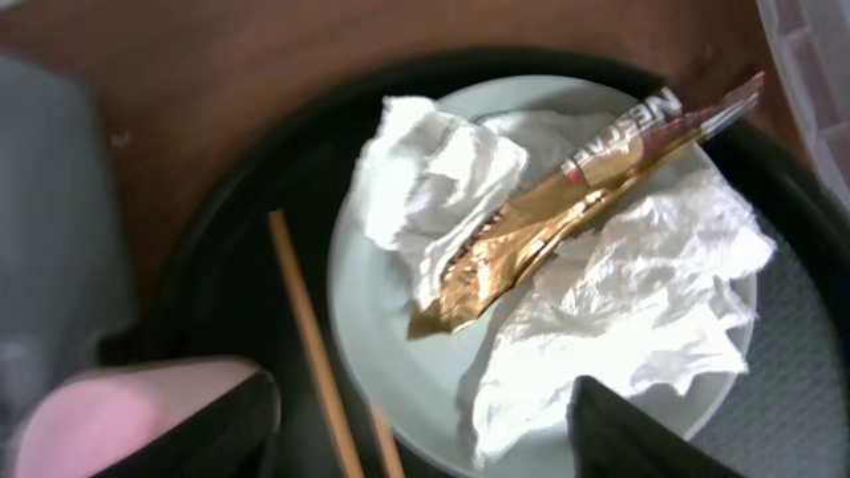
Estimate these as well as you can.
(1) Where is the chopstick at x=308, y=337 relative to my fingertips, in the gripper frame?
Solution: 0.063 meters left; 0.078 meters down; 0.121 meters forward
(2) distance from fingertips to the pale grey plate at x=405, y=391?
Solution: 0.131 meters
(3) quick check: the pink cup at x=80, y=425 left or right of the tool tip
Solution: left
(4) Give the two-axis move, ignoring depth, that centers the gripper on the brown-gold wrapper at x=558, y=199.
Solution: 0.059 meters right; 0.009 meters up
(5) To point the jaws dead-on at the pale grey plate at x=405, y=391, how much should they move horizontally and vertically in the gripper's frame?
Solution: 0.008 meters left; 0.090 meters down
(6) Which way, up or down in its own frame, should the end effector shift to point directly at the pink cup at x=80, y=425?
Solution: down
